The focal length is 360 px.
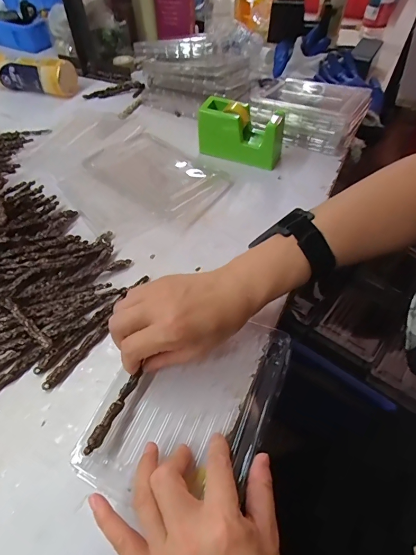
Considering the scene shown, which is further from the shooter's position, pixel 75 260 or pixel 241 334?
pixel 75 260

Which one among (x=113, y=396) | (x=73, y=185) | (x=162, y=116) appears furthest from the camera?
(x=162, y=116)

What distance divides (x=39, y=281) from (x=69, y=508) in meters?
0.246

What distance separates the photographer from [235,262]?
1.126 ft

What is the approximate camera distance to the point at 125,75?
77.7 cm

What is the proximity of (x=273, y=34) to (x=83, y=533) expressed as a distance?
0.928 m

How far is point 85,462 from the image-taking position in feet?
0.937

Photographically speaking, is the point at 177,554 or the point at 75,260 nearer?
the point at 177,554

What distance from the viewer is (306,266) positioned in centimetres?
32.0

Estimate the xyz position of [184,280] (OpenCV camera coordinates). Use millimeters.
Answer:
(-21, 3, 327)

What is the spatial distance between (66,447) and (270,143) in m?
0.471

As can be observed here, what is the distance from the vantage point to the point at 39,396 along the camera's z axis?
0.342 m

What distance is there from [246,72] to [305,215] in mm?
540

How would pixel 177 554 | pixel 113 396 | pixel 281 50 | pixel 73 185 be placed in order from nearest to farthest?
pixel 177 554, pixel 113 396, pixel 73 185, pixel 281 50

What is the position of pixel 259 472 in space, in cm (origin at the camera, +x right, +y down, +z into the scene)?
(3.9, 15.0, 27.6)

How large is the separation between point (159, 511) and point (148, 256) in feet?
0.931

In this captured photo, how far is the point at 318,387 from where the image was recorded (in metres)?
0.736

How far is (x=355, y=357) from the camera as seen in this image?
29.47 inches

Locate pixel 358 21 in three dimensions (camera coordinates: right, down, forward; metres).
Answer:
(0.419, -0.715, 1.003)

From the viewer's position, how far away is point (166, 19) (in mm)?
831

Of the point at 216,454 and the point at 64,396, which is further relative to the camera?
the point at 64,396

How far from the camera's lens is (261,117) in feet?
2.013

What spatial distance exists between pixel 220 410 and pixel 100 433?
0.352ft
